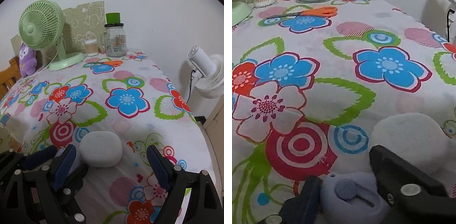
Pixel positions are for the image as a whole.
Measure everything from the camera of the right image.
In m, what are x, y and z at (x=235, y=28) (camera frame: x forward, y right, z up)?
(0.316, -0.195, 0.152)

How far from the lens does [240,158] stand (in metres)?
0.138

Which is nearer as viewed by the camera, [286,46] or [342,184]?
[342,184]

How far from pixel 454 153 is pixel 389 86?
3.34 inches

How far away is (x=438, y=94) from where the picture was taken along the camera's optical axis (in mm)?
183

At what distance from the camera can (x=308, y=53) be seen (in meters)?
0.232

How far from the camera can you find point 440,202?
59 millimetres

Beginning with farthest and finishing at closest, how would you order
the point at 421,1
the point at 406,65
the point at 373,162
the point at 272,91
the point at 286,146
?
the point at 421,1 → the point at 406,65 → the point at 272,91 → the point at 286,146 → the point at 373,162

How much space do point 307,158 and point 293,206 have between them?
5.3cm

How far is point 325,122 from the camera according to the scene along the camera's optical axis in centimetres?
16.1

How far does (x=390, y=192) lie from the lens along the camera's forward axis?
0.076 m

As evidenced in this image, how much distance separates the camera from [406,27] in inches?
11.30

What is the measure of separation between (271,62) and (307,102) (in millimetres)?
85

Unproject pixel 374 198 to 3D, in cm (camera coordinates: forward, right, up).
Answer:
(10.5, 1.6, -4.7)

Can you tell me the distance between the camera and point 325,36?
26.4 cm

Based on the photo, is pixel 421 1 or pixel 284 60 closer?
pixel 284 60

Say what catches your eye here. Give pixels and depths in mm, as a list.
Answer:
- white pebble-shaped case (407, 140): 126 mm
- flowered tablecloth (386, 67): 211 mm
- small lavender round case (352, 205): 103 mm

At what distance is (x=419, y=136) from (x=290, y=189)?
0.089 metres
